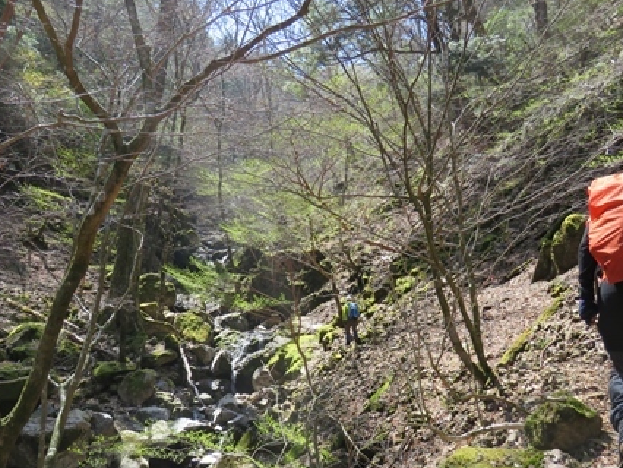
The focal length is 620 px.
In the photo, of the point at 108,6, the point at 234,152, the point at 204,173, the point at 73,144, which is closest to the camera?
the point at 108,6

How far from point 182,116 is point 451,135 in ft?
6.59

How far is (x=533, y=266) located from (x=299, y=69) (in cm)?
525

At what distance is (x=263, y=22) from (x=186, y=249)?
16.6 meters

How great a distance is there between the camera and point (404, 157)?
468cm

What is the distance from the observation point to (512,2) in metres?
6.06

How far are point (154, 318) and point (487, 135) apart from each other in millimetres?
10047

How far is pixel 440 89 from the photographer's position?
679 centimetres

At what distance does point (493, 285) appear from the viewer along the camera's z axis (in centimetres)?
895

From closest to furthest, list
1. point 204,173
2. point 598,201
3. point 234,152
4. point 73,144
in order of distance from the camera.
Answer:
1. point 598,201
2. point 234,152
3. point 73,144
4. point 204,173

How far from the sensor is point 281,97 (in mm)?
5566

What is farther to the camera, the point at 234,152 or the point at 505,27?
the point at 505,27

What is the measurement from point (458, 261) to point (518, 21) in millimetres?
2955

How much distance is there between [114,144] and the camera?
383cm

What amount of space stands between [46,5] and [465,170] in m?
3.86

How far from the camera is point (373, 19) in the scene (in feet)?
16.2

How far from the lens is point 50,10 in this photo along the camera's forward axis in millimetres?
3880

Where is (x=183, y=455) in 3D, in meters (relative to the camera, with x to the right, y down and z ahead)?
(-1.74, 3.02, 8.44)

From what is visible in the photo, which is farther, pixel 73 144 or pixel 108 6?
pixel 73 144

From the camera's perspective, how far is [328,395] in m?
8.05

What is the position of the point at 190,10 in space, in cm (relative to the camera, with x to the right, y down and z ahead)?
(-71, -131, 378)

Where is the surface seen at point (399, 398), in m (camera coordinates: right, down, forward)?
(1.01, 1.87, 6.99)
